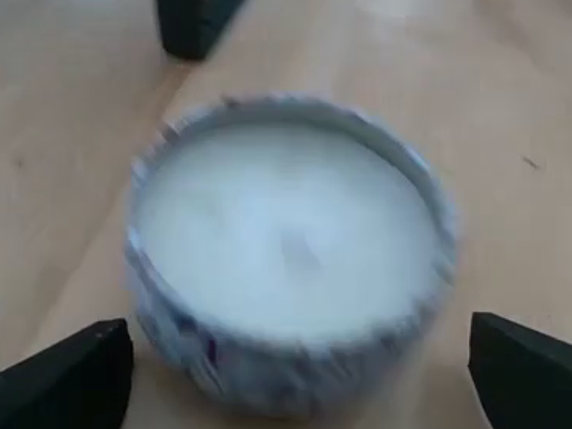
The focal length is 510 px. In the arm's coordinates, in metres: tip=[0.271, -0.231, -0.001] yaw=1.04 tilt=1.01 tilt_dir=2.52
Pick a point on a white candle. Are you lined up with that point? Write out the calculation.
White candle: at (287, 247)
Where the gripper would land if lowered straight down: (306, 339)
Gap right in the picture ≈ -0.007 m
Gap up in the picture ≈ 0.008 m
Picture right, in the arm's axes = (cos(yaw), sin(yaw)) = (cos(1.04), sin(1.04)) = (0.506, 0.862)
Picture up, in the arm's axes = (-sin(yaw), cos(yaw)) = (-0.862, 0.506)
Move = gap right × picture right + gap up × picture up = -0.007 × (0.506, 0.862) + 0.008 × (-0.862, 0.506) = (-0.010, -0.002) m
Goal = tip + move = (0.271, -0.231) + (-0.010, -0.002) = (0.261, -0.233) m
Length of the move = √((-0.010)² + (-0.002)²) = 0.010 m
Lined up (within 0.02 m)? 0.010 < 0.02, so yes
